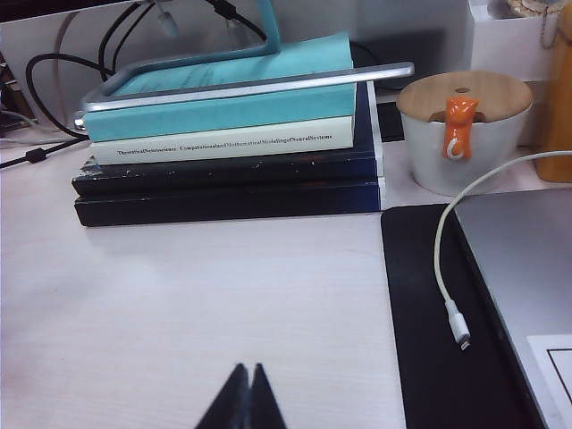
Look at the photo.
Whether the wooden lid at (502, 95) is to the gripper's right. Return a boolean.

True

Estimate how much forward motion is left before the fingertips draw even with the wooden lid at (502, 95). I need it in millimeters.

269

